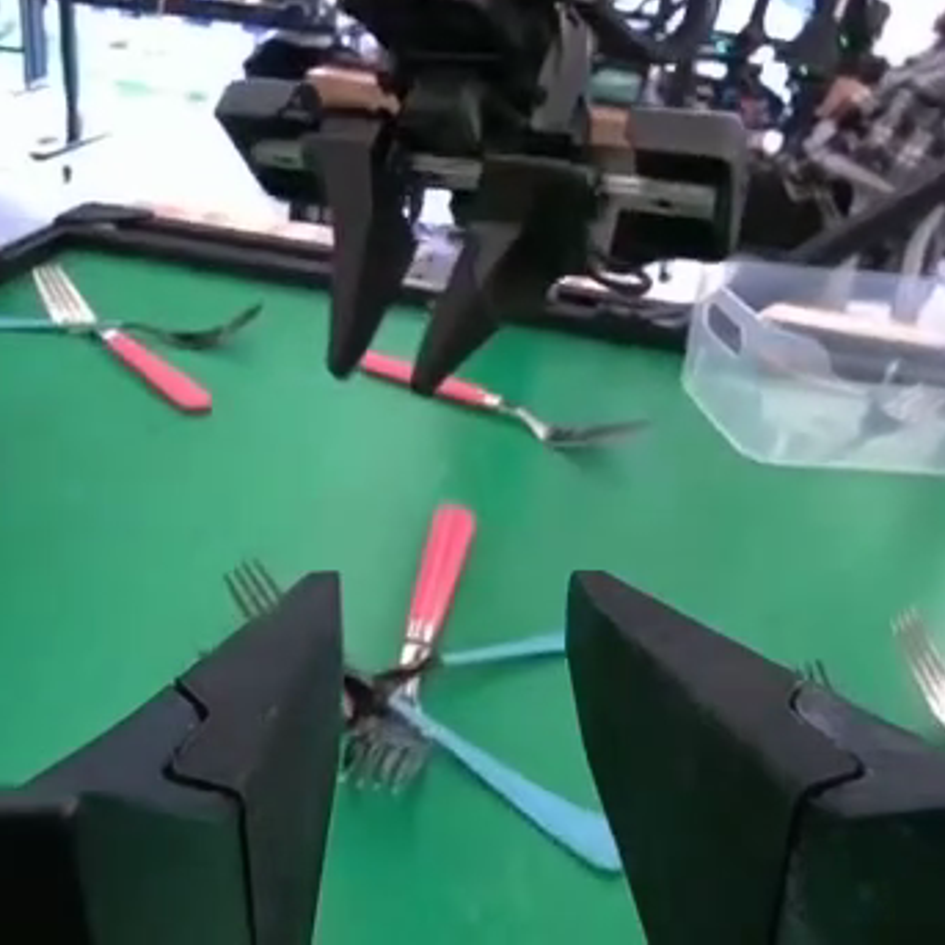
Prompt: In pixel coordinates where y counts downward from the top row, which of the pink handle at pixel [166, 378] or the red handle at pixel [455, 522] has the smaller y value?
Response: The pink handle.

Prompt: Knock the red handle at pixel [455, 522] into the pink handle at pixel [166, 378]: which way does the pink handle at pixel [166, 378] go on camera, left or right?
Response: Left.

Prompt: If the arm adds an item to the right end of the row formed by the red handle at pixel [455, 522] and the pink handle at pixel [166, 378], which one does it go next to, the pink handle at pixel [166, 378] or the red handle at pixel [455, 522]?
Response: The red handle.

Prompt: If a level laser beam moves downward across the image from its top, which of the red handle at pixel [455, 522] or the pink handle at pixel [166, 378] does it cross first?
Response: The pink handle.

